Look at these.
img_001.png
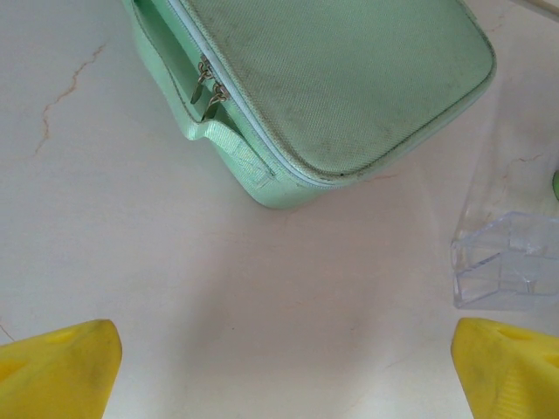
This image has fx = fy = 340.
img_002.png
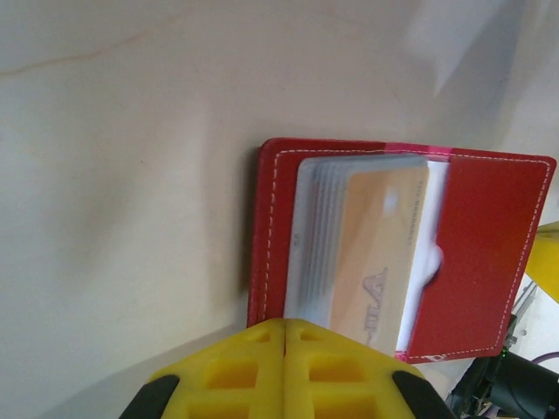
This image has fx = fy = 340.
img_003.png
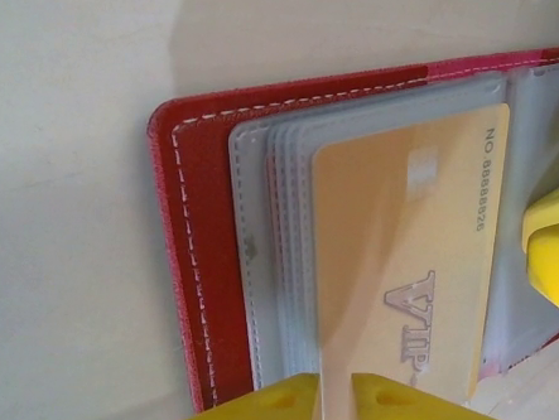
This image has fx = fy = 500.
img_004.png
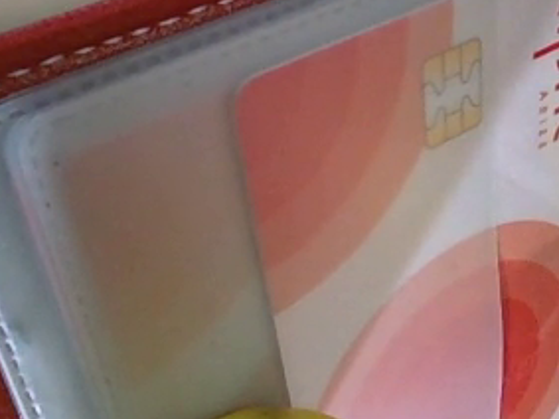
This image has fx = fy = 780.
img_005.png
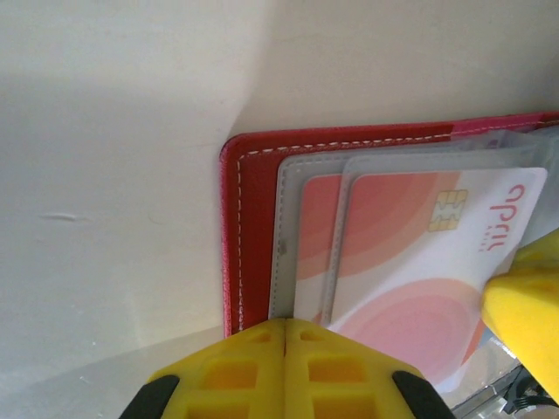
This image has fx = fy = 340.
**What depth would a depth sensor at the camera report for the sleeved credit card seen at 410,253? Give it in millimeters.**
Approx. 91 mm

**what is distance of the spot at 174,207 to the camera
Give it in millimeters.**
Approx. 66 mm

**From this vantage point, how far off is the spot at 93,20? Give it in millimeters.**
Approx. 47 mm

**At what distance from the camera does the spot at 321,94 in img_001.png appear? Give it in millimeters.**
Approx. 206 mm

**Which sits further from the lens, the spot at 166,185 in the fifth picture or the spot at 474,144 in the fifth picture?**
The spot at 474,144 in the fifth picture

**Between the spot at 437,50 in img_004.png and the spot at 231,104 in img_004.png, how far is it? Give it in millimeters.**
Approx. 25 mm

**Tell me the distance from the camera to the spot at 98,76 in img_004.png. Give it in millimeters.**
Approx. 66 mm

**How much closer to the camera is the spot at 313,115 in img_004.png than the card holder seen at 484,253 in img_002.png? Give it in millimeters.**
64 mm

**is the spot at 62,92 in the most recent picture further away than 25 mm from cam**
Yes

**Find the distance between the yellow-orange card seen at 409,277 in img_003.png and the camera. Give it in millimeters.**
Approx. 105 mm

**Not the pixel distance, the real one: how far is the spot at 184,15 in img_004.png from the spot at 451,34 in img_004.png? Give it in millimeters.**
Approx. 29 mm

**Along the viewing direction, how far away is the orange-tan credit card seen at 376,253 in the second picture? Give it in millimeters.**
Approx. 98 mm

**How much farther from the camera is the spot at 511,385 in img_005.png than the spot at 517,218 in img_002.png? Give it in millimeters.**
164 mm

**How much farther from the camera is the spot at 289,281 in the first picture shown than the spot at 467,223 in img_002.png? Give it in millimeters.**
136 mm

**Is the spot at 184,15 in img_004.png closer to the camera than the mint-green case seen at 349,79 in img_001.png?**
Yes

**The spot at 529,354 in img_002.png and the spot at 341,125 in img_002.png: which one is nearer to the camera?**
The spot at 341,125 in img_002.png

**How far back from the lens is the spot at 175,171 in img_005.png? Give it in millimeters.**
Approx. 63 mm

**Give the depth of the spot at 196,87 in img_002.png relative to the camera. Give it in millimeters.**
Approx. 69 mm

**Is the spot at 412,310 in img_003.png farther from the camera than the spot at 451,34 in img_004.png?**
Yes

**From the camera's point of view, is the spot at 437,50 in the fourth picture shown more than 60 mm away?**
Yes

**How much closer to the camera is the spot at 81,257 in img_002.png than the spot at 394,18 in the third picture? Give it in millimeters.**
35 mm

